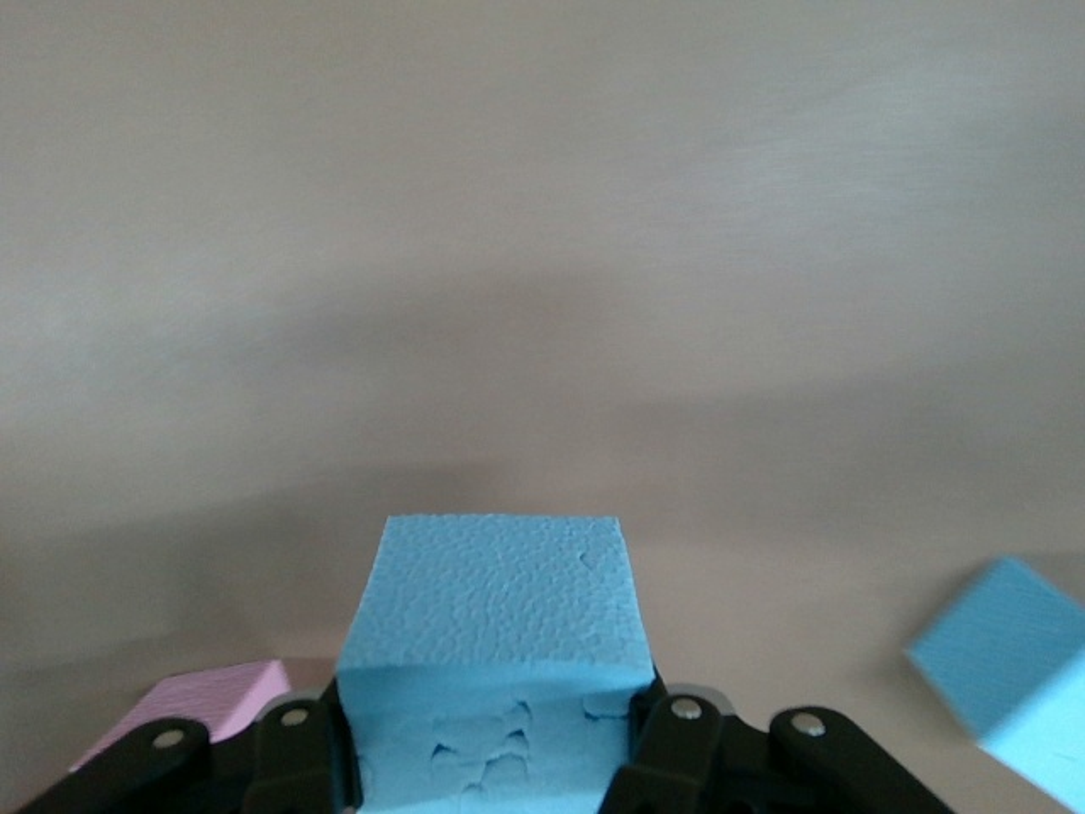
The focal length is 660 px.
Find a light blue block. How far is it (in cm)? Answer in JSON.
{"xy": [495, 657], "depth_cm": 12.0}
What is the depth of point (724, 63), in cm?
24.0
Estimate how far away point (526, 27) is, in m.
0.241
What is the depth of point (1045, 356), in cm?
25.8
